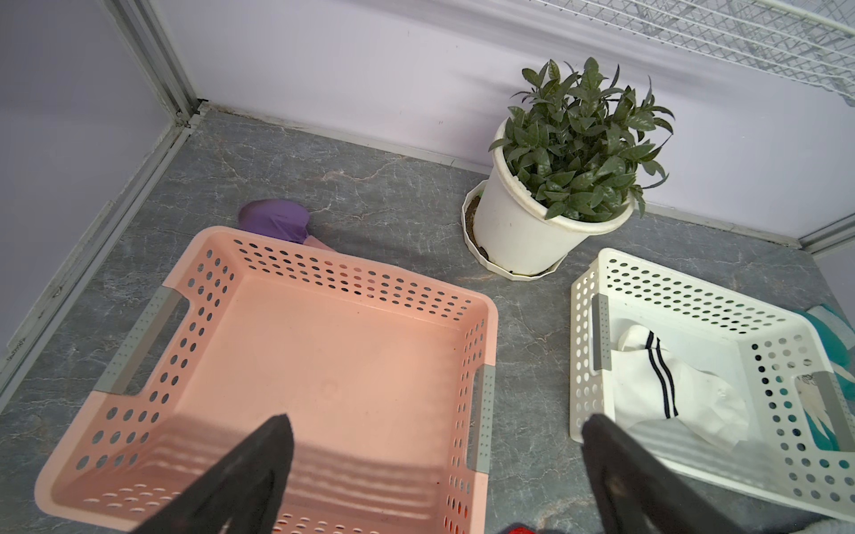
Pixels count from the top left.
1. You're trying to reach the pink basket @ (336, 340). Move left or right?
left
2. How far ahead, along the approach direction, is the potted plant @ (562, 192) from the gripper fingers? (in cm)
23.3
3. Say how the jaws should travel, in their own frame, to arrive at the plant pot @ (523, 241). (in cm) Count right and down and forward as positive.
10.9, 5.1, 26.4
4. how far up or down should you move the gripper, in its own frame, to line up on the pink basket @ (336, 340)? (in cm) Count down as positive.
13.8
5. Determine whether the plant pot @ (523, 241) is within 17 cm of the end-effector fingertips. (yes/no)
No
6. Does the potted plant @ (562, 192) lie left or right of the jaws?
right
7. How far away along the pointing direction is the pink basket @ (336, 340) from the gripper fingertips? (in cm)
20.4
